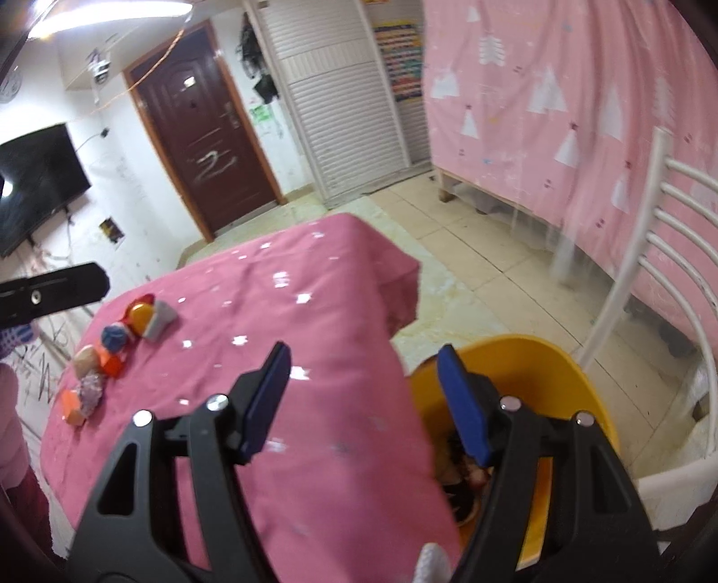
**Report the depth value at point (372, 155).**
About 1.98 m.

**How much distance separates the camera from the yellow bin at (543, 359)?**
About 0.25 m.

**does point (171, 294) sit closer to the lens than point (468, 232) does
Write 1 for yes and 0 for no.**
1

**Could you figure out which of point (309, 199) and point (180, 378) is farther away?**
Point (309, 199).

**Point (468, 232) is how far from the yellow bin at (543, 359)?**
About 1.31 m.

